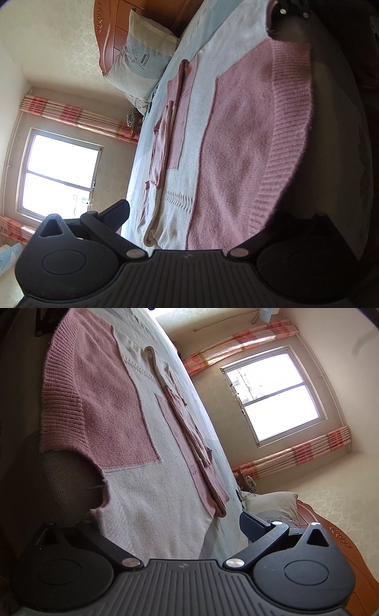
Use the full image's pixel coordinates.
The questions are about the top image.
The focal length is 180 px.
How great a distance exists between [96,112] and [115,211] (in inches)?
110.04

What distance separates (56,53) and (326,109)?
2.287 m

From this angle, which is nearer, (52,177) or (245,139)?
(245,139)

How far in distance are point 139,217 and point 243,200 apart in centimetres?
52.8

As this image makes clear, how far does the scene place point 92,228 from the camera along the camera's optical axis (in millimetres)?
77

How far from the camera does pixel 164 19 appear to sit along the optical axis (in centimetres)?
78.0

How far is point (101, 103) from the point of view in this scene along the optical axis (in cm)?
246.4

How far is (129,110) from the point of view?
2.633m

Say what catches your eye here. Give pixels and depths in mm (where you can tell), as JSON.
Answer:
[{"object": "pillow", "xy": [142, 59], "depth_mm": 896}, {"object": "light blue sheet", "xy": [147, 147]}, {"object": "wooden headboard", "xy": [106, 35], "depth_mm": 1032}]

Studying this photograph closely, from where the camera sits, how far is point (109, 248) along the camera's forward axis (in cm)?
6.1

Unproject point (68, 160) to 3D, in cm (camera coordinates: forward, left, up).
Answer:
(230.5, 187.9, -0.1)

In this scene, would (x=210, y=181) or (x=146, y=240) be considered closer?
(x=210, y=181)

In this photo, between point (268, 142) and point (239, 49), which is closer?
point (268, 142)

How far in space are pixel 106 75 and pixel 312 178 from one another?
144.1 centimetres

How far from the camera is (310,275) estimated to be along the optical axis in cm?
4.0

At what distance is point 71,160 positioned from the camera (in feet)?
7.655

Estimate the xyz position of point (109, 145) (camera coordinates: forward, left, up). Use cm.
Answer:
(251.3, 119.5, 22.3)

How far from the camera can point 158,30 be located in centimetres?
75.5
